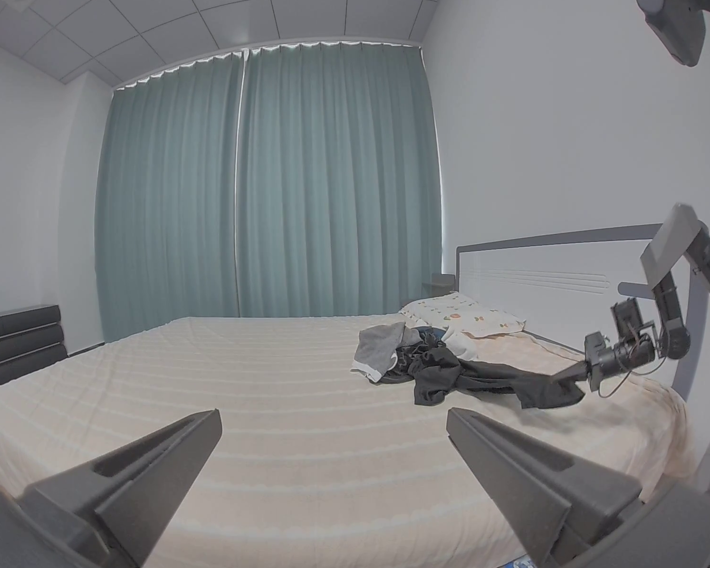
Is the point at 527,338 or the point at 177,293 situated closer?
the point at 527,338

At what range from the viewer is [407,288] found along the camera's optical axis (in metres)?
2.055

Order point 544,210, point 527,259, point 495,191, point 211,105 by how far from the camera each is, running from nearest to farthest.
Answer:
point 544,210
point 527,259
point 495,191
point 211,105

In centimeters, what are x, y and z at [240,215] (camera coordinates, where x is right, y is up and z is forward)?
(-92.7, 56.7, 184.7)

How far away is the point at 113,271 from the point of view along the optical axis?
1.750 metres

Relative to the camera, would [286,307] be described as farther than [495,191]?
Yes

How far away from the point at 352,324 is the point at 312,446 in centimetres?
101.6

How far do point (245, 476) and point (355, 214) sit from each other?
1855 mm

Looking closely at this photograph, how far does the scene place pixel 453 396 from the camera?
1.923 ft

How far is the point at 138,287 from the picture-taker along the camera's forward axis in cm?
180.2

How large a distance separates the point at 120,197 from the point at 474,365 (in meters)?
2.977

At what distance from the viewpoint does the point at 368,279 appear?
1.996 meters

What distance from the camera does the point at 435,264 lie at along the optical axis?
80.97 inches

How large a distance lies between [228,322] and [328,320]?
645 millimetres

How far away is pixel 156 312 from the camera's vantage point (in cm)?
184.1

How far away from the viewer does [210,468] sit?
0.312 meters

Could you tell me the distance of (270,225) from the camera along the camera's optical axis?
6.171ft

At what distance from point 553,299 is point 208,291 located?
2284 millimetres

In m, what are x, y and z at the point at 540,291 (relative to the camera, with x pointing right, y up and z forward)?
(0.803, -0.024, 0.934)

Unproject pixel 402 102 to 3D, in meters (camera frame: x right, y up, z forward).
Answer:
(0.446, 1.606, 1.899)

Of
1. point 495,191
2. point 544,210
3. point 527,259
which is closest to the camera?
point 544,210

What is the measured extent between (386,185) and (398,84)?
39.67 inches

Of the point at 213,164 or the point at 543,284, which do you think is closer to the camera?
the point at 543,284
